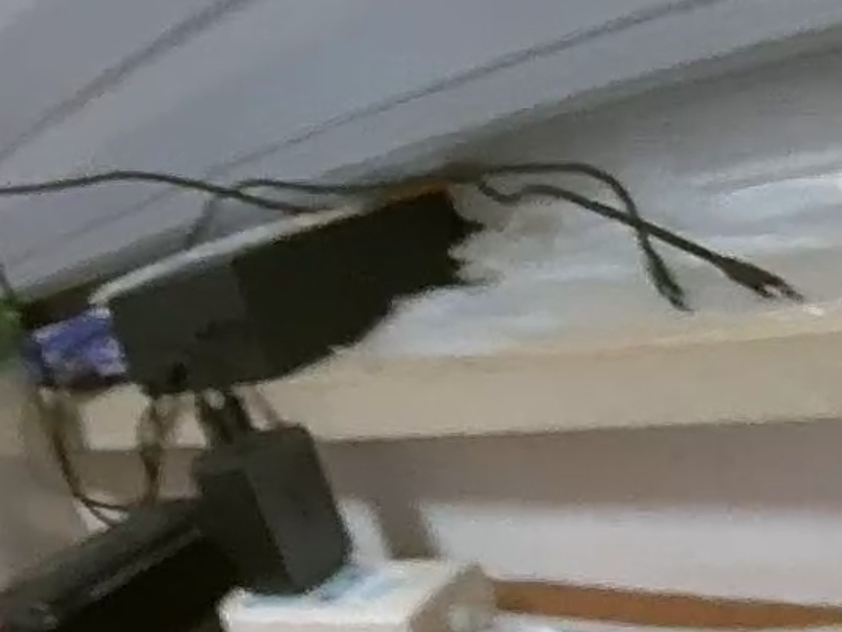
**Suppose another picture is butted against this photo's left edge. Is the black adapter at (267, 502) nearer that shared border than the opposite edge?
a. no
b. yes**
b. yes

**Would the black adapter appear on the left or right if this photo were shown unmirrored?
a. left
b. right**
a. left

